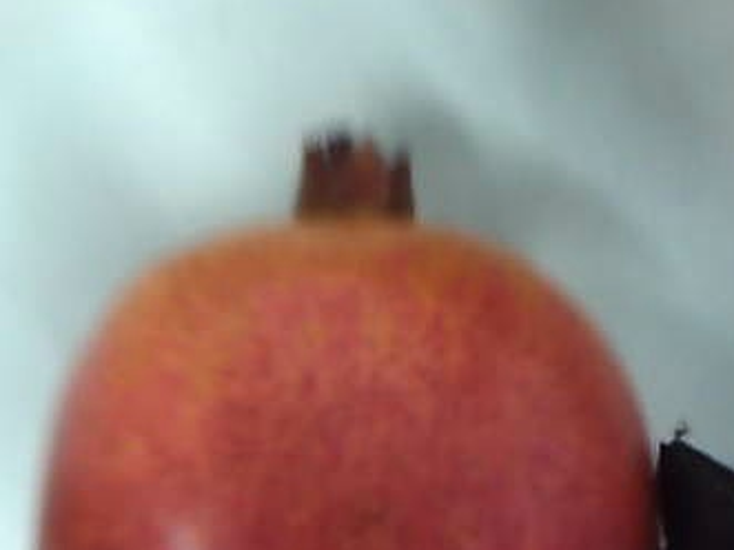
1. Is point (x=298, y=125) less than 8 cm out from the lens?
no
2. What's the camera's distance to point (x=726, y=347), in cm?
approximately 16.3 cm
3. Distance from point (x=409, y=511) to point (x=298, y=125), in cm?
approximately 8.2 cm
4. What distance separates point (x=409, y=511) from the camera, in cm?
approximately 9.8 cm
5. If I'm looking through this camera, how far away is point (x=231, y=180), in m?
approximately 0.164 m
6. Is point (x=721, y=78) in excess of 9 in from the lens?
no
